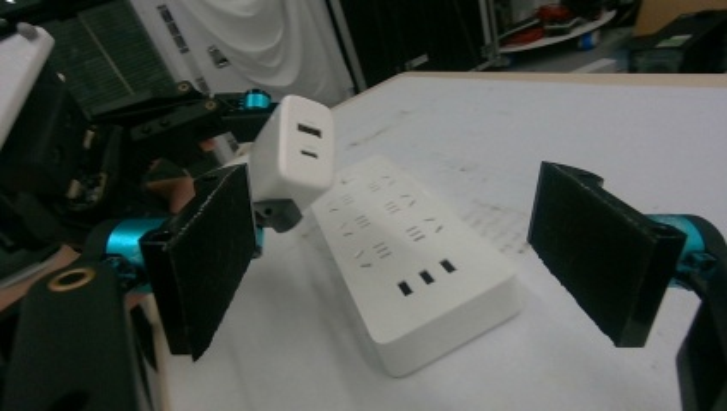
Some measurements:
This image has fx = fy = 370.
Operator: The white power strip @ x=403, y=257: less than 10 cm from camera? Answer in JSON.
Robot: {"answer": false}
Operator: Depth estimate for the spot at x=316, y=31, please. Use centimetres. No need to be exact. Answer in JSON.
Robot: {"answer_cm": 173}
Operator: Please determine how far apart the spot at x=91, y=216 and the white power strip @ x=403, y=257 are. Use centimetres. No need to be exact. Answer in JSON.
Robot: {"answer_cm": 17}
